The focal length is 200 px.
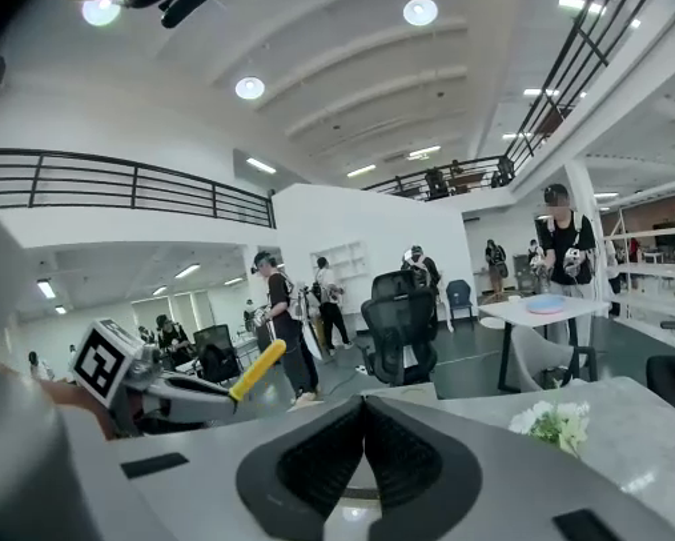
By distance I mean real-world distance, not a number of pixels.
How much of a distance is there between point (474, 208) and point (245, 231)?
525.5 cm

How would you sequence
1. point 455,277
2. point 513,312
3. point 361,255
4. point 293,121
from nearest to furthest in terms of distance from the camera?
point 513,312, point 455,277, point 361,255, point 293,121

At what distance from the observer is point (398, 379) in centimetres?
124.4

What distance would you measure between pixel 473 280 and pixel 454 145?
651.3cm

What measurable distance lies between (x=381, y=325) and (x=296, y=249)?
346.3cm

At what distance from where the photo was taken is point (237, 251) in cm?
464.4

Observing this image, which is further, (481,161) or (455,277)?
(481,161)

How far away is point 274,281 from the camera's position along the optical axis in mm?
1998

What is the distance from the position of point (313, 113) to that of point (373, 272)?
197.93 inches

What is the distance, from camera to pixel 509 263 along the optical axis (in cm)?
453.5

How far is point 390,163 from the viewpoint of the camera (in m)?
7.49

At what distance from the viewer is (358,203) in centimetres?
393.3

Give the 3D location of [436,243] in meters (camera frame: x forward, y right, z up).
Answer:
(3.406, 1.780, 0.532)

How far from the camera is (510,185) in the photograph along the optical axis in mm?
3724

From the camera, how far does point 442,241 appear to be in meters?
3.37

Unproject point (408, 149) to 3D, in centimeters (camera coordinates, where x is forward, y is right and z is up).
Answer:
(696.4, 257.1, 471.0)

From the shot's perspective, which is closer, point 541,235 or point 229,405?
point 229,405

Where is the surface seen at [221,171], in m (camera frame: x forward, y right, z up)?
(4.093, -2.590, 2.231)

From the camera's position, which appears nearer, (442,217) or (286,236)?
(442,217)

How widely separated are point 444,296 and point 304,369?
2640 mm

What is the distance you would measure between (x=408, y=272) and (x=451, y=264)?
2.59 meters

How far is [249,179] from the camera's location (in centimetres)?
565.8

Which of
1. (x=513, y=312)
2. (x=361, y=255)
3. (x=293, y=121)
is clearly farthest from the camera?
(x=293, y=121)
